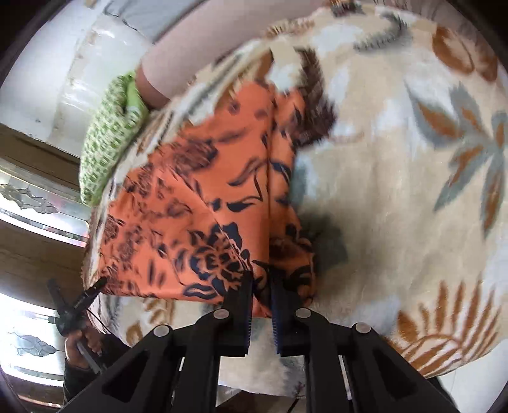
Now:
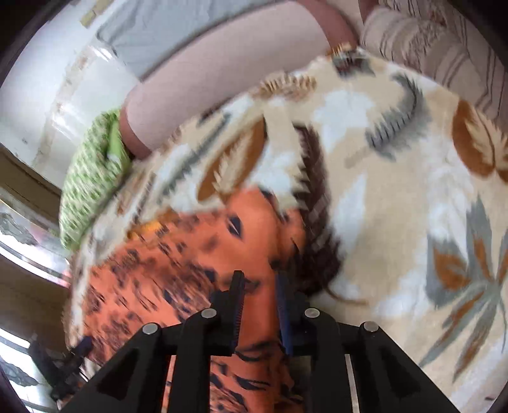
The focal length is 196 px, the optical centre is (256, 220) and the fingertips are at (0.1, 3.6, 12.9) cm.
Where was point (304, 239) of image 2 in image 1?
[304, 107]
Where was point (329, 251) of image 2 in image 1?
[326, 112]
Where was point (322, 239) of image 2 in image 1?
[319, 107]
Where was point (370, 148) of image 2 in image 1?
[356, 52]
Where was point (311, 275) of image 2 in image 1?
[312, 128]
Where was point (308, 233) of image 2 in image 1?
[308, 105]
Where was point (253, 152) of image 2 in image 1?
[262, 72]
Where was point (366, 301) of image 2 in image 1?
[362, 131]
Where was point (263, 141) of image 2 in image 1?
[270, 64]
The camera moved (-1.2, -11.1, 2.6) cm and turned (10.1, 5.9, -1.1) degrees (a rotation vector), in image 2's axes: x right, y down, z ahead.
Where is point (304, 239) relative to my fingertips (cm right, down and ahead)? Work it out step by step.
Same point in image 1: (304, 107)
Lens distortion: too large to triangulate
Depth by eye ≈ 18.0 cm
Right of the camera = (x - centre x) * depth / focal length = (304 - 256) * 18.0 / 196 = 4.4 cm
Down from the camera = (y - centre y) * depth / focal length = (239 - 220) * 18.0 / 196 = 1.7 cm
Offset = (right, down, depth) - fingertips = (4.4, 1.7, 18.0) - (0.1, 3.6, 12.9) = (4.3, -1.9, 5.1) cm
Between the fingers? no
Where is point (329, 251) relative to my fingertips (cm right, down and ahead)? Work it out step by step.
Same point in image 1: (326, 112)
Lens distortion: too large to triangulate
Depth by eye ≈ 17.4 cm
Right of the camera ≈ 6.9 cm
Down from the camera ≈ 2.9 cm
Offset = (right, down, depth) - fingertips = (6.9, 2.9, 17.4) - (0.1, 3.6, 12.9) = (6.8, -0.7, 4.5) cm
Between the fingers? no
